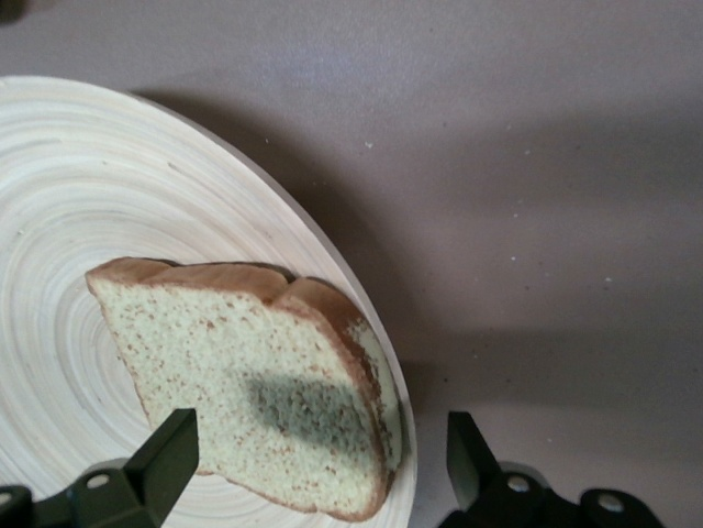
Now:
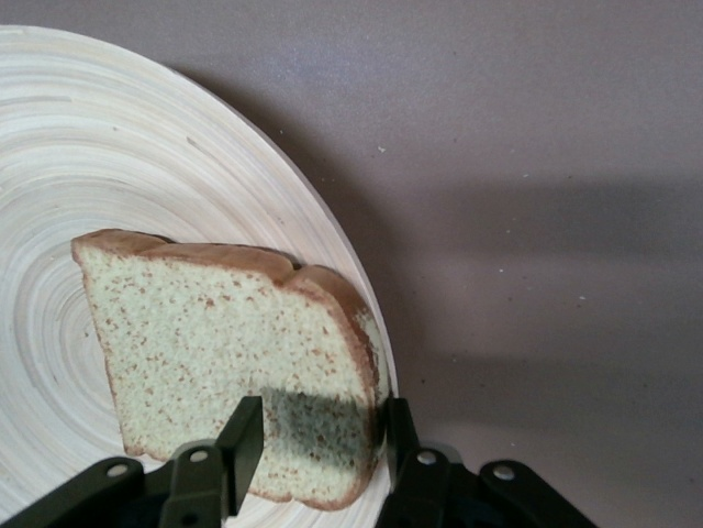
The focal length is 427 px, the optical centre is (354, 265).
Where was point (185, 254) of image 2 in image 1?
[180, 279]
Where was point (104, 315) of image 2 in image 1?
[125, 341]
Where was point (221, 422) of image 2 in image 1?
[240, 439]
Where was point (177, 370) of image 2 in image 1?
[194, 390]
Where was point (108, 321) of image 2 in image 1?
[129, 347]
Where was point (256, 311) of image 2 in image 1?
[252, 331]
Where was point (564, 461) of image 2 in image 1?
[609, 456]
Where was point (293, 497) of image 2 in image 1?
[318, 509]
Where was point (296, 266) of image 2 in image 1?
[289, 279]
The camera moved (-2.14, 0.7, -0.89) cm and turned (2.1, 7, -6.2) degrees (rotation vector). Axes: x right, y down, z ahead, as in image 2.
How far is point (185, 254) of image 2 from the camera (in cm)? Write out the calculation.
In image 1: (180, 279)
Lens distortion: small
With the camera's turn undone = (180, 279) rotated by (-2.1, -7, 6.2) degrees = (114, 273)
Shift in x = 114 - 185 = -71 px
Pixels from centre = 114 - 354 = -240 px
Depth = (focal length * move right - pixels from centre * move ahead) / shift = (427 * (-2.14) - (-240) * (-0.89)) / (-71) = (-913.78 - 213.6) / (-71) = -1127.38 / (-71) = 15.9 cm
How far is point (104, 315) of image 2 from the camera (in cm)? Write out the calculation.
In image 1: (125, 341)
Lens distortion: small
With the camera's turn undone = (125, 341) rotated by (-2.1, -7, 6.2) degrees = (42, 334)
Shift in x = 42 - 104 = -62 px
Pixels from centre = 42 - 354 = -312 px
Depth = (focal length * move right - pixels from centre * move ahead) / shift = (427 * (-2.14) - (-312) * (-0.89)) / (-62) = (-913.78 - 277.68) / (-62) = -1191.46 / (-62) = 19.2 cm
